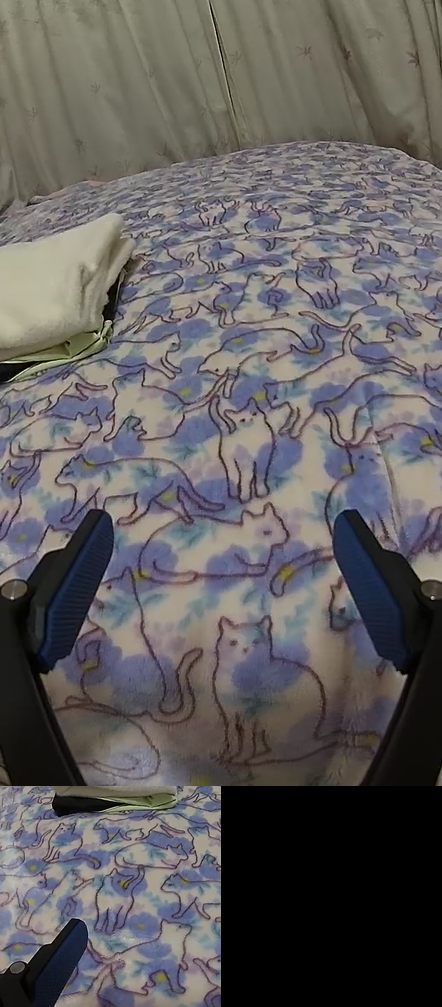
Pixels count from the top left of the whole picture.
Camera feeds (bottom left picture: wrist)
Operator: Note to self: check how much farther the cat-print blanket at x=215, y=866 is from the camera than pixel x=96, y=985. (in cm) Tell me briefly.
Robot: Roughly 6.2cm farther from the camera.
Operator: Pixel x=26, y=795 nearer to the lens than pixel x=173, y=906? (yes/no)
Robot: No
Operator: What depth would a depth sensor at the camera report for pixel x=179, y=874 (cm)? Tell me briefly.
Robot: Approximately 32.0cm.
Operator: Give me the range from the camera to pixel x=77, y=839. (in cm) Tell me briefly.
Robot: About 40.3cm from the camera.
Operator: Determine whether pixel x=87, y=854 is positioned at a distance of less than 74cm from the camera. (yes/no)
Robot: Yes
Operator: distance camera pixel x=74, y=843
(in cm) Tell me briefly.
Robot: Somewhere near 39.8cm.
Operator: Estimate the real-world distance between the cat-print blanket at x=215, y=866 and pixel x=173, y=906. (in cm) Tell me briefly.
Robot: Somewhere around 9.9cm.
